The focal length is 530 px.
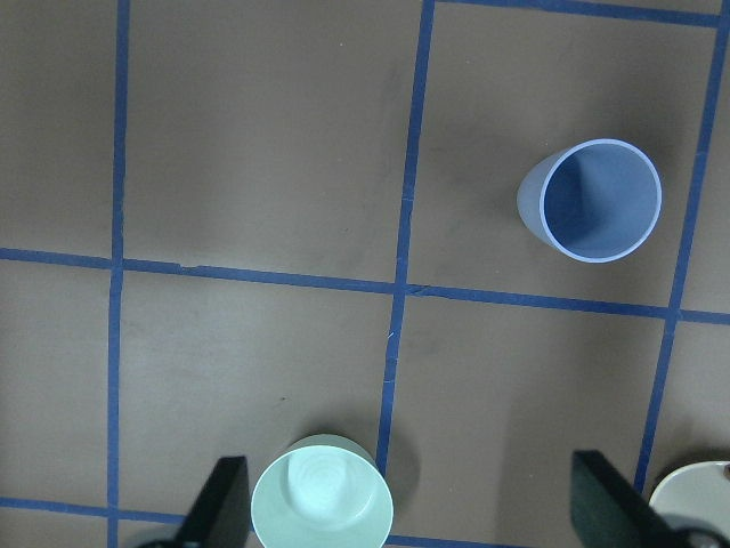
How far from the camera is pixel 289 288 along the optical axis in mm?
457

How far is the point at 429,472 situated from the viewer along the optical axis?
0.483 metres

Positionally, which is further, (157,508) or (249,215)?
(157,508)

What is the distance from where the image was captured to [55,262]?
0.458 metres

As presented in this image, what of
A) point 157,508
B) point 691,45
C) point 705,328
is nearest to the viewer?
point 691,45

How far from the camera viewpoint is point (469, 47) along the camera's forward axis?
1.385ft

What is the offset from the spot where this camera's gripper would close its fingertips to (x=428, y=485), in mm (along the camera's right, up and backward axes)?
(44, -136, -326)

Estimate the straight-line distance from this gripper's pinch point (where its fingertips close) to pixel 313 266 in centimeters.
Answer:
30.6

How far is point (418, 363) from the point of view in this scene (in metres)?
0.467

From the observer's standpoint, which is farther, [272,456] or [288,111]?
[272,456]

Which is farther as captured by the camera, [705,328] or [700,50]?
[705,328]

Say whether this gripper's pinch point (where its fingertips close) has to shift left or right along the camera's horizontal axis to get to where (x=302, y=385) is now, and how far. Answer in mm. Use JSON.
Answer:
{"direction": "left", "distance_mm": 69}

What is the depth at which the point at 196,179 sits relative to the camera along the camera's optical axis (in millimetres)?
444

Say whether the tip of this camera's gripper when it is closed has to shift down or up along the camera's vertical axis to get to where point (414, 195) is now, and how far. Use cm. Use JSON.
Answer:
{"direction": "up", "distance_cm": 12.3}

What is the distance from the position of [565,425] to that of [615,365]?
6.9 centimetres

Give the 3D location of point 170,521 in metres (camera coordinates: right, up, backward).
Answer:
(-0.185, -0.232, -0.497)

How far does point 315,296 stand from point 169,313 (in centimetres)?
12.9

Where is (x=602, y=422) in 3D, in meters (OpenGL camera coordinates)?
(0.210, -0.133, -0.472)

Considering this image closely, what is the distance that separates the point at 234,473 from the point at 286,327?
1.091 ft

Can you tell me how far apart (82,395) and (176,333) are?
106 millimetres

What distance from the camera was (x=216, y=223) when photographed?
0.450 m

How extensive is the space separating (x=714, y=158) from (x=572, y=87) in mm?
132

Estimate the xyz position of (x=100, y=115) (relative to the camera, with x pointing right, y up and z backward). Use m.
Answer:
(-0.220, 0.130, -0.437)

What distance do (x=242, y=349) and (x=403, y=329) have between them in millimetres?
143

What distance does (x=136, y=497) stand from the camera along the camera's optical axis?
49.3 centimetres

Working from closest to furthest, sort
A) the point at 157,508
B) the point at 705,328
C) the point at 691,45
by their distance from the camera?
the point at 691,45
the point at 705,328
the point at 157,508

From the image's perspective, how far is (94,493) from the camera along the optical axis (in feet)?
1.620
